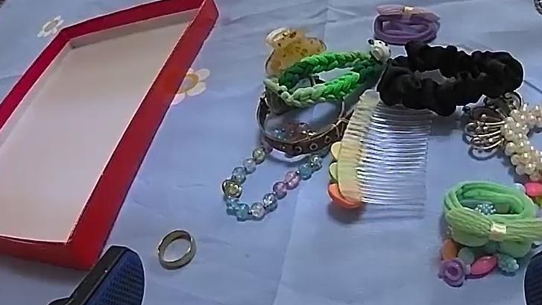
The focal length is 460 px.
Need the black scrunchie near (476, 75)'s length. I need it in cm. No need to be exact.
8
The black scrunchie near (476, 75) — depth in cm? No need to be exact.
27
